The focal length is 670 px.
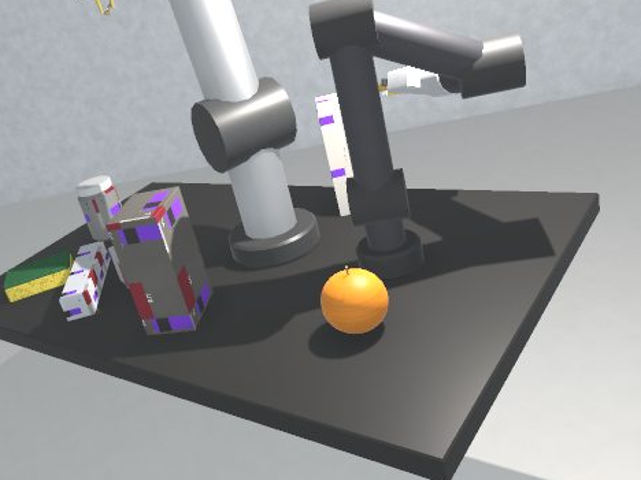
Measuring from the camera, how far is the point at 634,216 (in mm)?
2319

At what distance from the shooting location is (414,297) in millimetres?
819

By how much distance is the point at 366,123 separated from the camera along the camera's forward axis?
0.80 m

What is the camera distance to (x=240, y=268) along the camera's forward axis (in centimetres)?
98.3

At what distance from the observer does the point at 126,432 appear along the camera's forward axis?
5.973ft

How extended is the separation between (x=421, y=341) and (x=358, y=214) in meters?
0.18

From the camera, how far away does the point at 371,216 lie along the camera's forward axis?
2.748ft

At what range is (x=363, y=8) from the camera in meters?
0.74

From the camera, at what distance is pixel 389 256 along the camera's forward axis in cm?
85.1

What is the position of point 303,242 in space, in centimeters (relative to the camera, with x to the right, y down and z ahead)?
(-2.6, 0.4, 96.7)

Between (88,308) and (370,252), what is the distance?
0.42m

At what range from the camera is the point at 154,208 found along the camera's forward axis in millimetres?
806

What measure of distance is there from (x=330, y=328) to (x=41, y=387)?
5.417 feet

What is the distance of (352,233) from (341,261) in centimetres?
8.6

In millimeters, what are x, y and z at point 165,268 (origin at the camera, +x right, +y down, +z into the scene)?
(-192, 36, 811)

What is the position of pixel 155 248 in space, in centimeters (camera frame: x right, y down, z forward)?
(-20.2, 1.0, 79.9)
